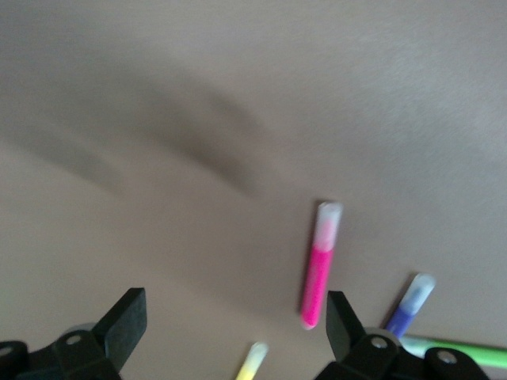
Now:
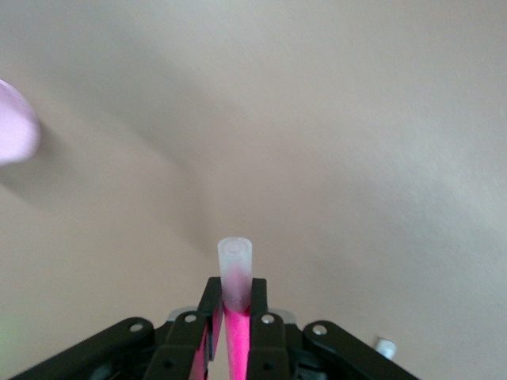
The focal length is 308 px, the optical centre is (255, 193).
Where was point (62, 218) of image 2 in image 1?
out of view
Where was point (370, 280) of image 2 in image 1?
[400, 200]
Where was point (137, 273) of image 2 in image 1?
[75, 237]
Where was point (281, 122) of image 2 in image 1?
out of view
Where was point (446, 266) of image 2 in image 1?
out of view
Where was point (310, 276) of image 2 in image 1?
[317, 207]
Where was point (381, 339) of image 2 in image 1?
[415, 275]
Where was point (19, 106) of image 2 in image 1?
out of view
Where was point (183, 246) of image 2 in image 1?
[128, 190]
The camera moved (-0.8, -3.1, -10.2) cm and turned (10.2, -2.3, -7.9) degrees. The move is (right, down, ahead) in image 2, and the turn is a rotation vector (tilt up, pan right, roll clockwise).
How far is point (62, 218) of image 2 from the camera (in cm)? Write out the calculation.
In image 1: out of view, so can't triangulate
Estimated depth ~ 32.6 cm
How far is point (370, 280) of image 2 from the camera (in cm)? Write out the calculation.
In image 1: (400, 200)
Lens distortion: small
Corrected for the turn = (400, 200) rotated by (-10.2, 2.3, 7.9) degrees = (413, 278)
Parallax in x = 413 - 370 = 43 px
Pixels from centre = 413 - 255 = 158 px
Depth = (focal length * move right - pixels from centre * move ahead) / parallax = (308 * (-0.8) - 158 * (-10.2)) / 43 = (-246.4 - (-1611.6)) / 43 = 1365.2 / 43 = 31.7 cm
